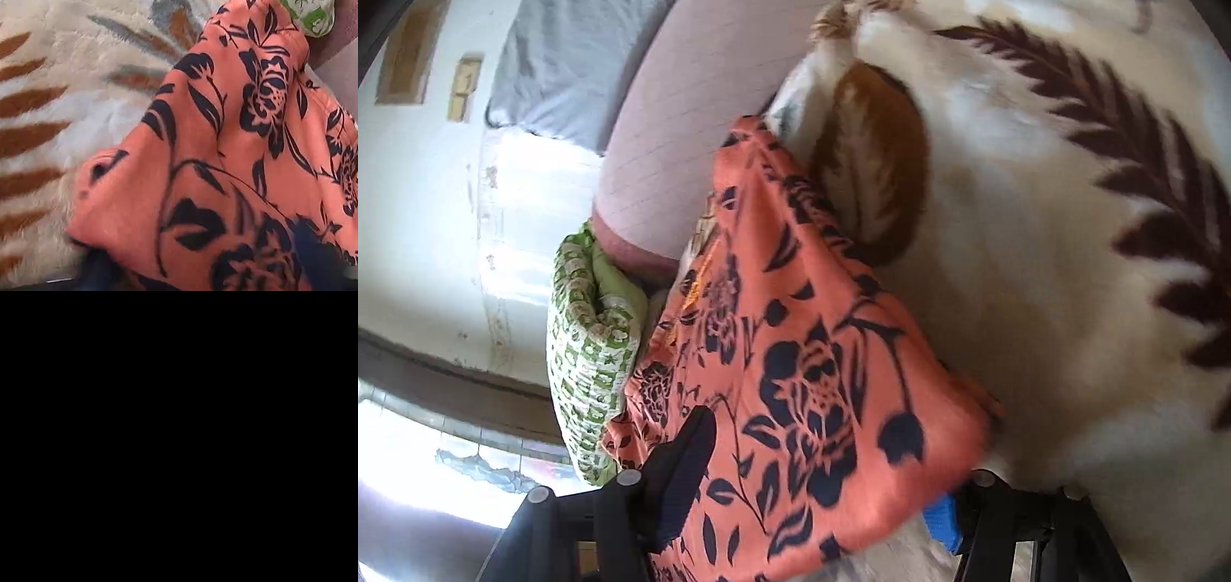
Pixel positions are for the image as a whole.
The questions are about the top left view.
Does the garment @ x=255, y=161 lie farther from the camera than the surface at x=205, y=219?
Yes.
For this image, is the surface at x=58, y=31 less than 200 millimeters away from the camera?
Yes.
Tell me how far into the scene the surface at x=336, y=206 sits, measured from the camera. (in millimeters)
202 millimeters.
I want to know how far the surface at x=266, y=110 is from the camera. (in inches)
6.5 inches.
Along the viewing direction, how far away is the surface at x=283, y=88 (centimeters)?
18.0 centimeters.
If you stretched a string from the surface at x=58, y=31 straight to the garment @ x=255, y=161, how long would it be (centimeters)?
13.6 centimeters.
